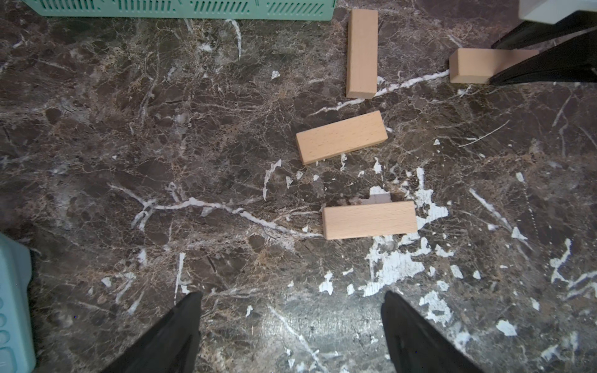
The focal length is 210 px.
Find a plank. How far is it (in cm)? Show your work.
Location: (349, 135)
Opposite edges: (298, 149), (383, 125)
Apparent span = sqrt((383 - 298)^2 + (149 - 125)^2) = 88 px
Physical span ≈ 9.0 cm
Distance = focal length * physical span / apparent span = 210 * 9.0 / 88 = 21.5 cm
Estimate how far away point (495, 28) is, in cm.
24.3
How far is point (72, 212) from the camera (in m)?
0.209
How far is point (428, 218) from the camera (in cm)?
21.8
